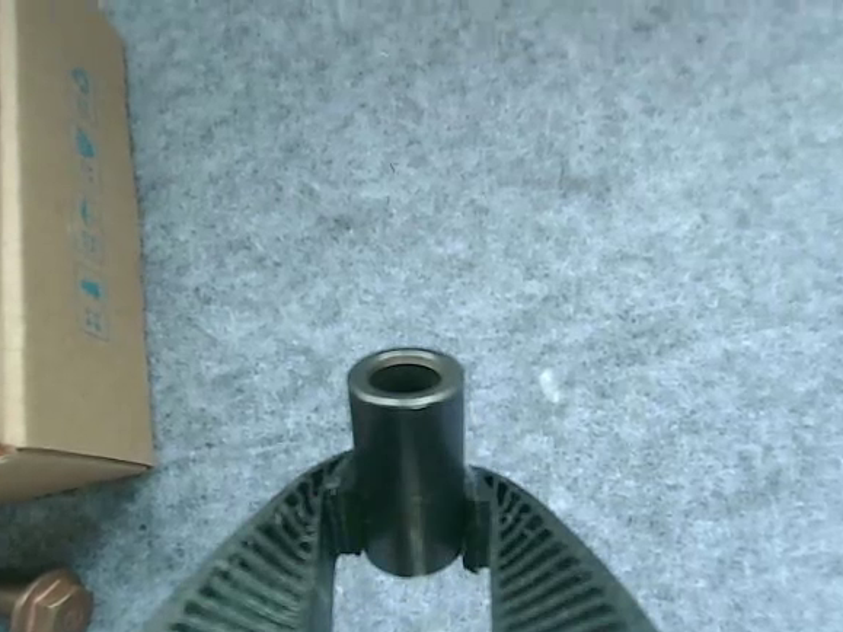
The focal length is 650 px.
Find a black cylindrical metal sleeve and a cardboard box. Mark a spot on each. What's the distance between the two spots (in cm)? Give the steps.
Black cylindrical metal sleeve: at (412, 535), depth ~ 11.1 cm
Cardboard box: at (57, 345), depth ~ 15.7 cm
Offset across the image ~ 9.3 cm
Depth offset = 15.7 - 11.1 = 4.6 cm
Straight-line distance = sqrt(offset across the image**2 + depth offset**2) = sqrt(9.3**2 + 4.6**2) = 10.4 cm
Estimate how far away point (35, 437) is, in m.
0.145
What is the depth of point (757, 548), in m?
0.160
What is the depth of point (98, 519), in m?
0.185
